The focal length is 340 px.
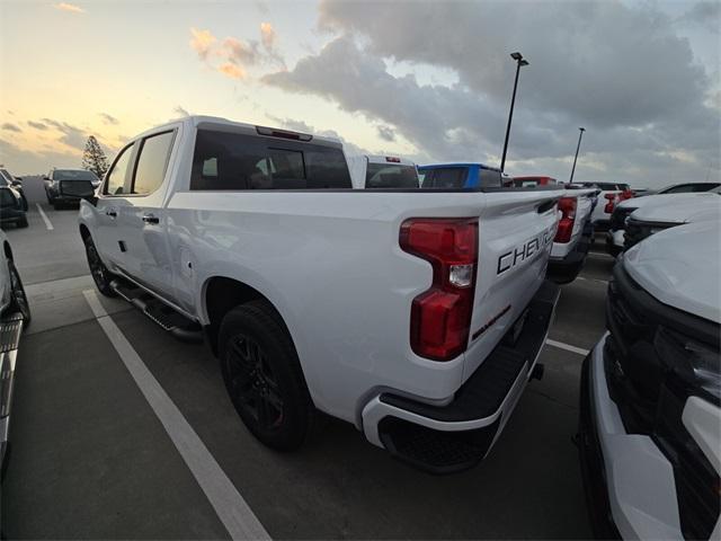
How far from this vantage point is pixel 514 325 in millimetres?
1937

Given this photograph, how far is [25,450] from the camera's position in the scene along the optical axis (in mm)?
2186

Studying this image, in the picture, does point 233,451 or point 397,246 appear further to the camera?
point 233,451

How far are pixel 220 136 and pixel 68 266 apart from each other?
19.8ft

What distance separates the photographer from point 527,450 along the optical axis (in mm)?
2217

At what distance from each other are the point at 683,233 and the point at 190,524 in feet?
9.05

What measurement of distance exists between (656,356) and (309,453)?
73.9 inches

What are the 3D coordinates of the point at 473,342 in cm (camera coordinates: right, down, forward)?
(46, 29, 139)

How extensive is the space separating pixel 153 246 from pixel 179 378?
1.14 meters

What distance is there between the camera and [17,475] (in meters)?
2.00

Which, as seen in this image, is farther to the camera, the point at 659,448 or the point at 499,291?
the point at 499,291

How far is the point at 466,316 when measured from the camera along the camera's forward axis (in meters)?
1.29

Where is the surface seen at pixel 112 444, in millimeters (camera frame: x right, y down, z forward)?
(-1613, 1130, 2229)

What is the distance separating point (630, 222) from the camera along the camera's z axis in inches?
189

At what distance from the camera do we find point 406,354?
51.6 inches

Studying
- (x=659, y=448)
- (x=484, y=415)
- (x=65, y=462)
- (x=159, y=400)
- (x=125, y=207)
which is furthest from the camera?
(x=125, y=207)

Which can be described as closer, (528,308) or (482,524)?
(482,524)

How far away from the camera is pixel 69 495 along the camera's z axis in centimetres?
188

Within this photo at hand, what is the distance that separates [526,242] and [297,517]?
71.7 inches

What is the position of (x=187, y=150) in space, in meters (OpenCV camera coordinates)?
(-1.27, -0.88, 2.53)

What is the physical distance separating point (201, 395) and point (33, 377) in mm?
1574

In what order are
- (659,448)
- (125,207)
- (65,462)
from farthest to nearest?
1. (125,207)
2. (65,462)
3. (659,448)

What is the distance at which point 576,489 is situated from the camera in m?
1.93
